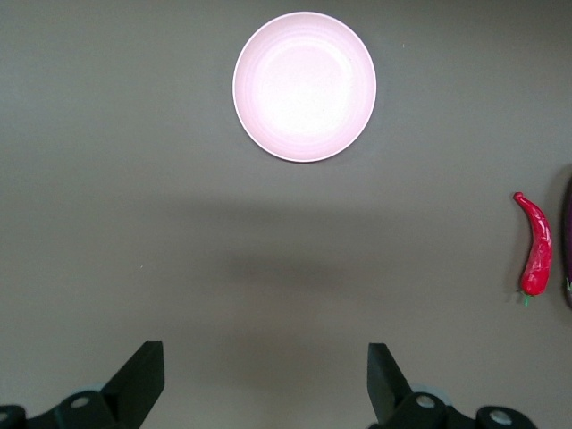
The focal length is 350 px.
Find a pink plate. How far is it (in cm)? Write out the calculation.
Pixel: (304, 88)
Edges: (232, 87), (375, 87)
Span in pixels = 375 − 232 = 143 px
True span ≈ 19.8 cm
Depth = focal length × true span ÷ span in pixels = 350 × 19.8 ÷ 143 = 48.5 cm
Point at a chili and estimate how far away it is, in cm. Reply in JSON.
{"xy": [534, 247], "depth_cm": 52.7}
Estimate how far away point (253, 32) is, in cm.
48.5
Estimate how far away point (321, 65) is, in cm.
48.4
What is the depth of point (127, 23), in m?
0.484
